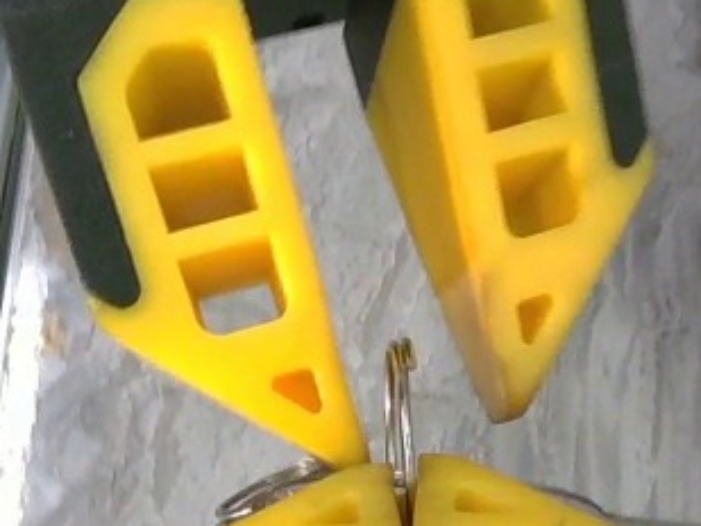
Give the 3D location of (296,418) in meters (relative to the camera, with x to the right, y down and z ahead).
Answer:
(-0.006, 0.018, 0.106)

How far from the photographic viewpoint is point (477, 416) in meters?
0.29

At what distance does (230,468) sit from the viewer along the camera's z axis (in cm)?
28.0

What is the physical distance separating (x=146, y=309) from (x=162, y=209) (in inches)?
0.47

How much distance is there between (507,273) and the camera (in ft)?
0.36

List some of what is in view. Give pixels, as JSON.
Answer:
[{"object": "keyring", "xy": [398, 411]}]

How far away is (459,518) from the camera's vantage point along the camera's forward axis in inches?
3.14

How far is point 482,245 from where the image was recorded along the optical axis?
10.8 centimetres

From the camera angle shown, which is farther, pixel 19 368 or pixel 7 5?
pixel 19 368

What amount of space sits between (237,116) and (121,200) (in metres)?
0.02

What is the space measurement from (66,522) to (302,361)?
0.20m

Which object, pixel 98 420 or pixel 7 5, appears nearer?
pixel 7 5

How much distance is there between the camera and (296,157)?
0.33 m

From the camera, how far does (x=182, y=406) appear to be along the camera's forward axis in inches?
11.28

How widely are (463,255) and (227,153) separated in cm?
3.2

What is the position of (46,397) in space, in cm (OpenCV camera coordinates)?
(-9.5, 4.2, 28.7)

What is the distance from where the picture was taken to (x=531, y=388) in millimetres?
112

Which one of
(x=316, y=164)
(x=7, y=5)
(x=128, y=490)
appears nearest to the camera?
(x=7, y=5)
